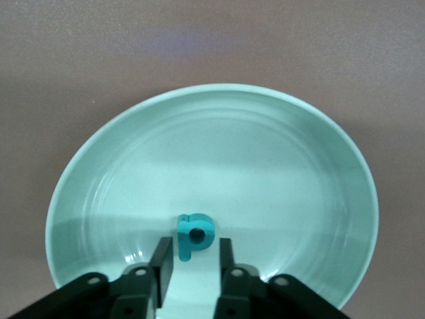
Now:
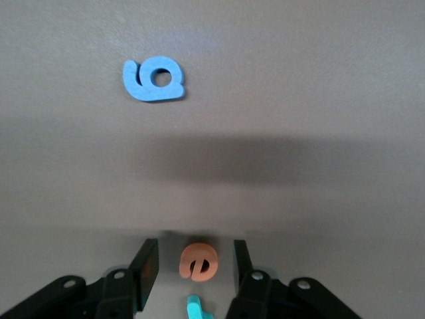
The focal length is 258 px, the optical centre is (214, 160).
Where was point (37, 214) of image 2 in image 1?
out of view
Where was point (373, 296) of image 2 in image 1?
out of view
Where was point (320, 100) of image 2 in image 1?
out of view
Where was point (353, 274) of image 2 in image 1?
out of view
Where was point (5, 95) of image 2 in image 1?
out of view
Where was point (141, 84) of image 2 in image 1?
out of view
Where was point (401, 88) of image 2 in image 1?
out of view
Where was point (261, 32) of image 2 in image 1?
out of view
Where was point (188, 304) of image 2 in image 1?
out of view
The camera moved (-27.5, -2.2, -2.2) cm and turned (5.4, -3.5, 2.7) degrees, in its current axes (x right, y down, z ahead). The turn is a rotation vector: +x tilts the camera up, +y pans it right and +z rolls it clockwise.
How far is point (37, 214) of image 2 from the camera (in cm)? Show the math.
In image 1: out of view, so can't triangulate
Depth by eye: about 16.7 cm
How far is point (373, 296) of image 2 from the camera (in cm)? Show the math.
In image 1: out of view, so can't triangulate
Depth by eye: about 19.2 cm
